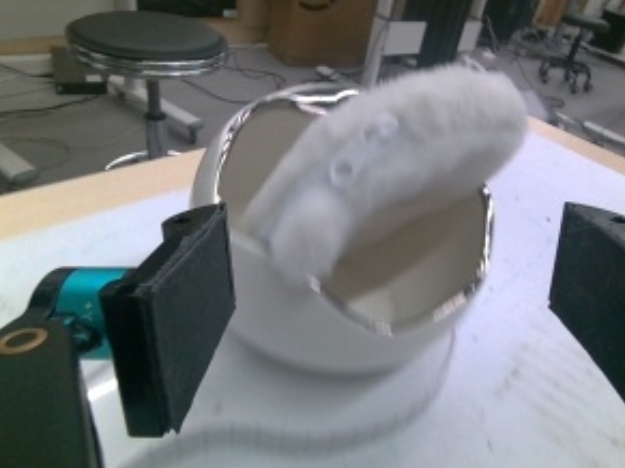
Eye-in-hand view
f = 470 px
From the camera's viewpoint, the closer of the surface at <67, 20> and the surface at <211, 181> is the surface at <211, 181>.
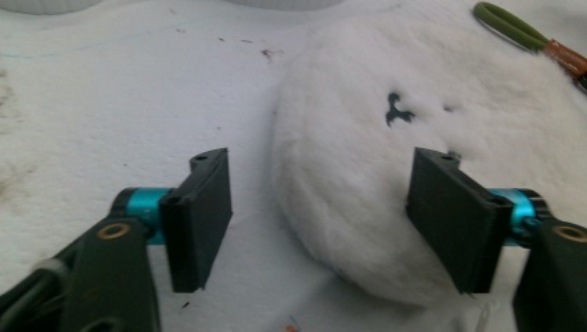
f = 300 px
From the camera's viewpoint, the closer of the surface at <238, 33> and the surface at <4, 89> is the surface at <4, 89>.
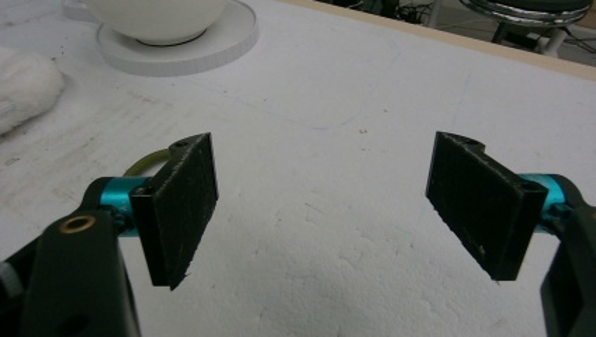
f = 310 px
From the camera's viewpoint, the closer of the surface at <162, 157> and the surface at <80, 208> is the surface at <80, 208>.
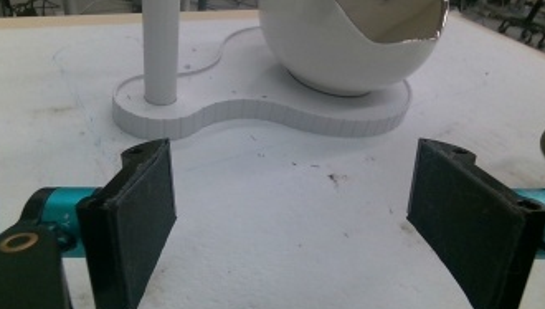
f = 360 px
From the camera's viewpoint, the closer of the surface at <10, 83> and the surface at <544, 268> is the surface at <544, 268>.
